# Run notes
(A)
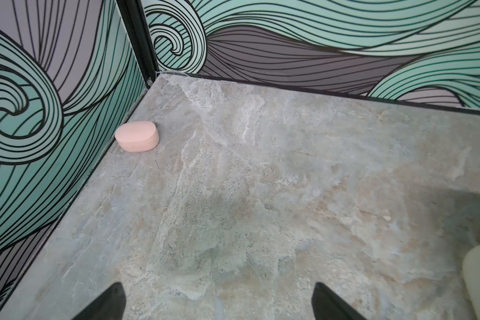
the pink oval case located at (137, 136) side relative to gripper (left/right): Left
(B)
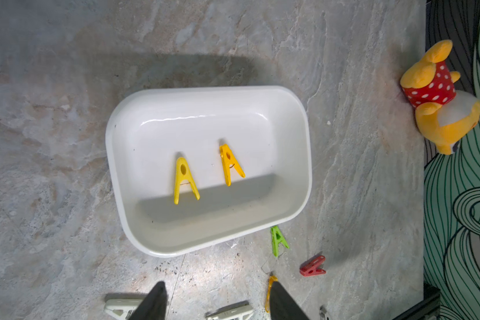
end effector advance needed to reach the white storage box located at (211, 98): 0.184 meters
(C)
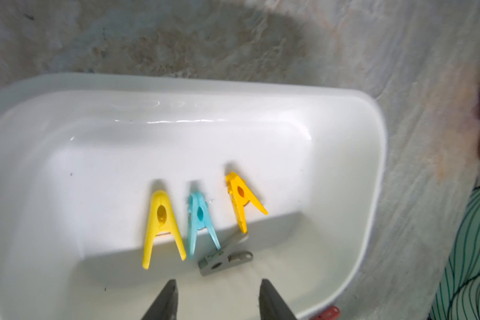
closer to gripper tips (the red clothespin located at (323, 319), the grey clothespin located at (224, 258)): The grey clothespin
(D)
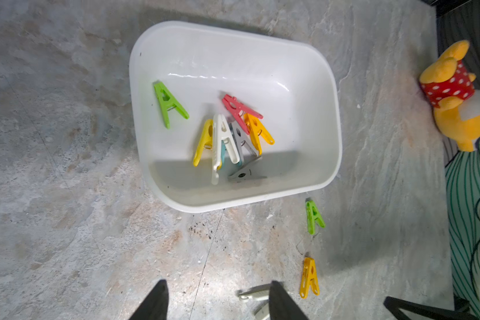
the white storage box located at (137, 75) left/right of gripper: Left
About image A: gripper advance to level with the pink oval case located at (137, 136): 0.212 meters
